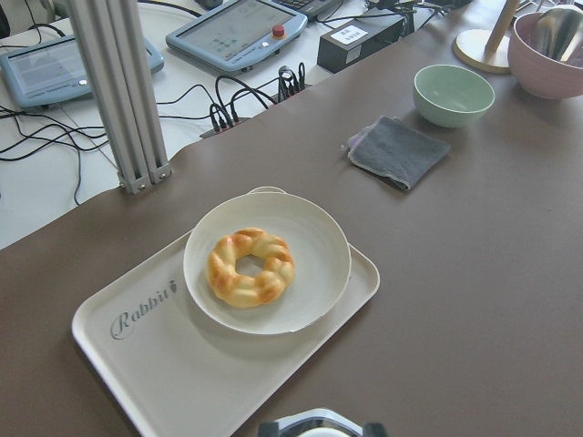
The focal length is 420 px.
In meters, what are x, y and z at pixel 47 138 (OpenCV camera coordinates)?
(-0.461, -0.155, 0.798)

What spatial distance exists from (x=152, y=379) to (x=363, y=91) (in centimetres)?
60.1

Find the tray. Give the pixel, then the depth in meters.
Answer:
(182, 369), 0.452 meters

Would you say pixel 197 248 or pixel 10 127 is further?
pixel 10 127

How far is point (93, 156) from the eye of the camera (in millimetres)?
781

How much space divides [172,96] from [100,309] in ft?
1.817

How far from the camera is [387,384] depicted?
18.08 inches

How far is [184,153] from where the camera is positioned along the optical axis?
2.137 ft

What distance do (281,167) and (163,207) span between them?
18.6 centimetres

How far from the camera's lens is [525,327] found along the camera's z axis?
0.513 metres

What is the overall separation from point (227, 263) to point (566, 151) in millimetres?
613

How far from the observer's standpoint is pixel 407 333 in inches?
19.59

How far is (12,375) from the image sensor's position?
0.437 m

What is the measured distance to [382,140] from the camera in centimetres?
69.2

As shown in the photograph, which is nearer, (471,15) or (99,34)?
(99,34)

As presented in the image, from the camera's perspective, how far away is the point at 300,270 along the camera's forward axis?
531 millimetres

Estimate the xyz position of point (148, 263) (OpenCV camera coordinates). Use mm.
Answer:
(-179, 53, 526)

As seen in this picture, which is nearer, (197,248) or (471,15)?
(197,248)
